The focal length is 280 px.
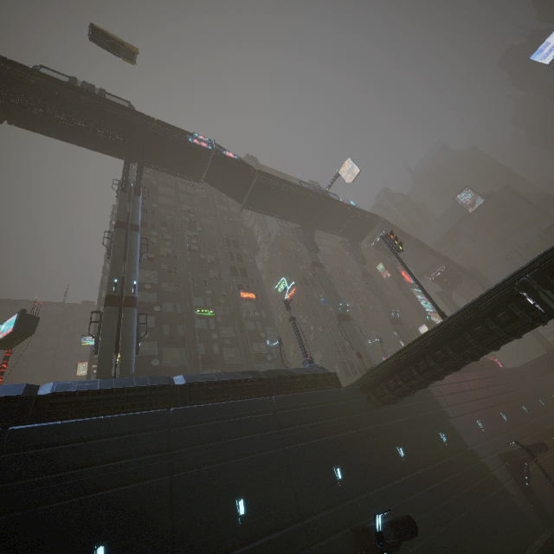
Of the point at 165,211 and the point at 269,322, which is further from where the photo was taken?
the point at 165,211

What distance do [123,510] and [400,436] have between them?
17.8m

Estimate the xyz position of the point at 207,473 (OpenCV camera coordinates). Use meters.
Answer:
(-3.20, 9.01, 12.73)

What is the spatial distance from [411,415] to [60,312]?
8284cm

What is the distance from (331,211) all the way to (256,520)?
37987 millimetres

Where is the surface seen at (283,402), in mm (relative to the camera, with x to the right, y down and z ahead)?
(400, 7751, 17047)

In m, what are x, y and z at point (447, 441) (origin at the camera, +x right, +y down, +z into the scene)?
(13.65, 13.16, 22.11)

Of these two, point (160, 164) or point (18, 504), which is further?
point (160, 164)

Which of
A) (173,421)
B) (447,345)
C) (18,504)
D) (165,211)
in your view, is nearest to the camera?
(18,504)

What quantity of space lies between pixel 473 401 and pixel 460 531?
46.3ft

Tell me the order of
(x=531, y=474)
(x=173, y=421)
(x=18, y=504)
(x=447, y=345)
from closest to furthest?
(x=18, y=504) → (x=173, y=421) → (x=447, y=345) → (x=531, y=474)

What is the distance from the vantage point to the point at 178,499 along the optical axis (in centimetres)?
1180

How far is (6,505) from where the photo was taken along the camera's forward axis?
937cm

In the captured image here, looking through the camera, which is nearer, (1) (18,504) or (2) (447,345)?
(1) (18,504)

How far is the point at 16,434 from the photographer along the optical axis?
34.8 ft

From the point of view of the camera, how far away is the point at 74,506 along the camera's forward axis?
1009 centimetres

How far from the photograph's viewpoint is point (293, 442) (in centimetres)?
1573

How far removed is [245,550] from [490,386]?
1262 inches

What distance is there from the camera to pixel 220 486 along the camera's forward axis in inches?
505

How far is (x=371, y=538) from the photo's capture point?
13117 millimetres

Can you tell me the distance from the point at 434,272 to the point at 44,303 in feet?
302

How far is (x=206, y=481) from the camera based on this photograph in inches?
492

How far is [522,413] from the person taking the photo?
30953mm
